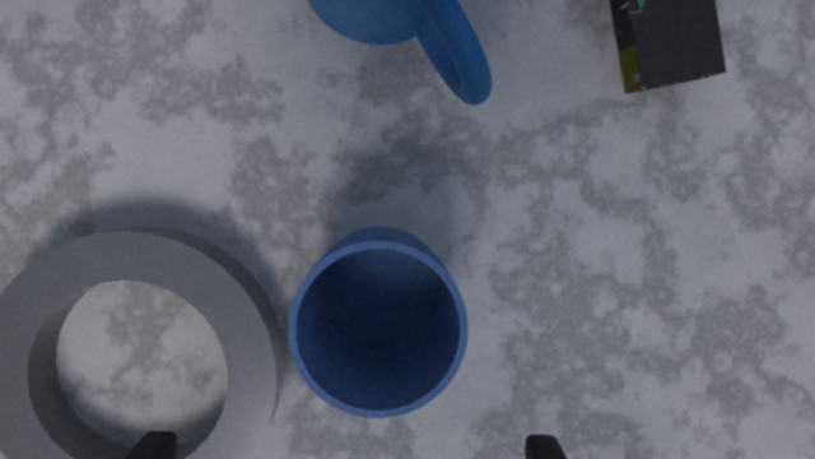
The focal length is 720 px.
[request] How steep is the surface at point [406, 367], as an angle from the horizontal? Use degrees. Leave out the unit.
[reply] 89
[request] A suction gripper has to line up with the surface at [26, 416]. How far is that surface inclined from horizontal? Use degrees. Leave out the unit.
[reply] 0
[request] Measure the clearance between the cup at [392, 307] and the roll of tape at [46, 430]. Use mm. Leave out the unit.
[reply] 16
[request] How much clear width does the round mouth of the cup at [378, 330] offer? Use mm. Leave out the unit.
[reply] 52
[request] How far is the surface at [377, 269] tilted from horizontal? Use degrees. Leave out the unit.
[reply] 0
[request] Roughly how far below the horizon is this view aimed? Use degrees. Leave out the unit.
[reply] 85
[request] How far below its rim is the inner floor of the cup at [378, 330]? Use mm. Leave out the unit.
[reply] 68
